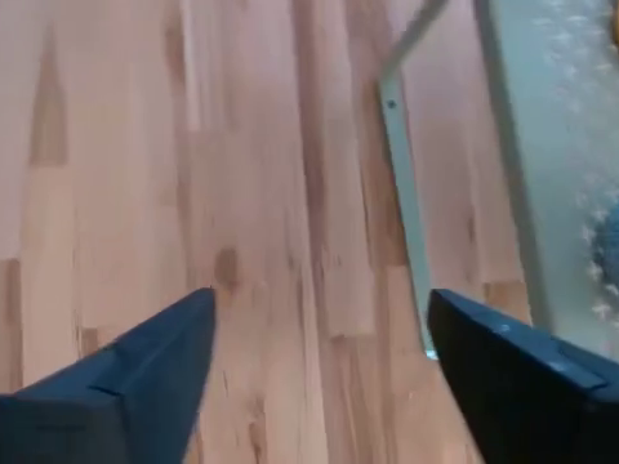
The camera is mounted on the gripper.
**depth from camera for the surface at (544,88)
(in millimeters) A rough figure will do. Tell me briefly.**
Roughly 185 mm from the viewpoint.

**If you measured straight from the surface at (133,163) to the surface at (466,433) with a ruler, what would you get (millimeters)? A rough figure will do. Tell me briefly.**
roughly 328 mm

**Based on this photo, what's the distance between the surface at (405,235) and the surface at (489,177) (millimeters)? A rough figure will do. Tell me briefly.**
About 83 mm apart.

**So how far is the surface at (17,103) from the surface at (49,50) (millimeters)? A rough figure will do. Tell me briefly.**
Straight line: 49 mm.

**Let me know the depth of the surface at (49,50). (in millimeters) A rough figure will do. Answer in a sentence.**
The depth is 320 mm.

**depth from camera for the surface at (405,235)
(in millimeters) A rough figure will do. Tell me briefly.**
Somewhere near 329 mm.

**what depth is the surface at (133,163) at
(in millimeters) A rough figure will do. Answer in a sentence.**
I'd estimate 317 mm.

**Estimate the camera's range to the surface at (466,433). (in millimeters) A rough figure will do. Tell me briefly.**
319 mm or so.

